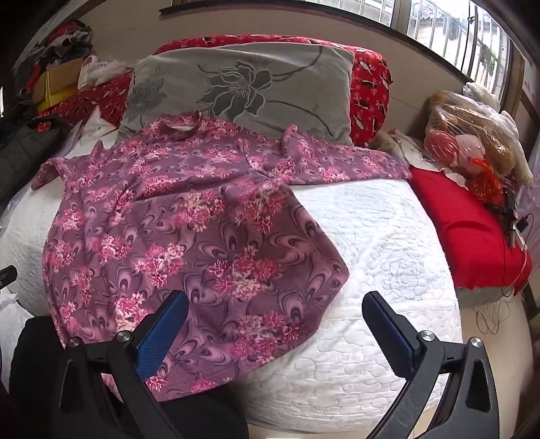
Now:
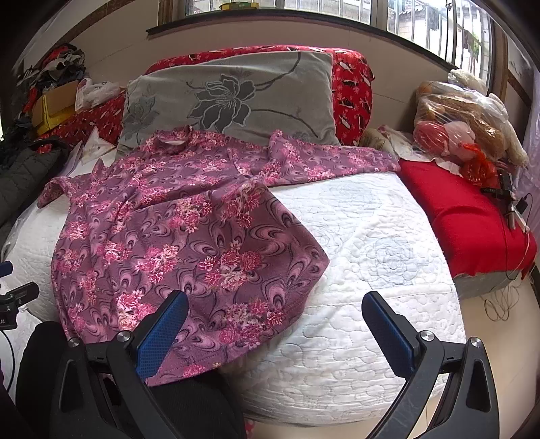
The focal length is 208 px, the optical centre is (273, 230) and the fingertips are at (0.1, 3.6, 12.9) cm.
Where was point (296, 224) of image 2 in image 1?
[320, 234]
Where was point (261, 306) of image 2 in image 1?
[277, 319]
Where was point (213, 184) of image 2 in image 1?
[223, 177]
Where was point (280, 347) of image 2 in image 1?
[294, 361]
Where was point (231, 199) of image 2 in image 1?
[249, 199]
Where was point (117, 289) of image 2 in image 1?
[115, 292]
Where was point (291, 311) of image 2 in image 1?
[308, 326]
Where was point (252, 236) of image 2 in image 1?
[271, 243]
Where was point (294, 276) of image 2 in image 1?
[314, 289]
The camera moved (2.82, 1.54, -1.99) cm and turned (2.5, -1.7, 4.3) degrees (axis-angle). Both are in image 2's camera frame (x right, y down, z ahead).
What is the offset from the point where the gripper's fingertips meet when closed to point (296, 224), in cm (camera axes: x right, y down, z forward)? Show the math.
In image 1: (320, 234)
Lens distortion: small
Without the rotation = (320, 234) rotated by (-2.5, 1.7, -4.3) degrees = (327, 239)
Disparity in x = 327 - 296 = 31 px
Pixels from centre = 327 - 273 = 54 px
Depth = (focal length × move right - pixels from centre × move ahead) / disparity = (208 × 2.82 - 54 × (-1.99)) / 31 = (586.56 - (-107.46)) / 31 = 694.02 / 31 = 22.4 cm
Right of the camera = (x - centre x) × depth / focal length = (296 - 273) × 22.4 / 208 = 2.5 cm
Down from the camera = (y - centre y) × depth / focal length = (224 - 230) × 22.4 / 208 = -0.6 cm
From the fingertips = (right, down, depth) - fingertips = (2.5, -0.6, 22.4) - (0.1, 3.6, 12.9) = (2.4, -4.2, 9.5) cm
Between the fingers? no
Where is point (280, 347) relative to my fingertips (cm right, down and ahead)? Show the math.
In image 1: (294, 361)
Lens distortion: too large to triangulate
Depth by eye ≈ 19.2 cm
Right of the camera ≈ 0.8 cm
Down from the camera ≈ 12.2 cm
From the fingertips = (right, down, depth) - fingertips = (0.8, 12.2, 19.2) - (0.1, 3.6, 12.9) = (0.7, 8.6, 6.3) cm
Between the fingers? no
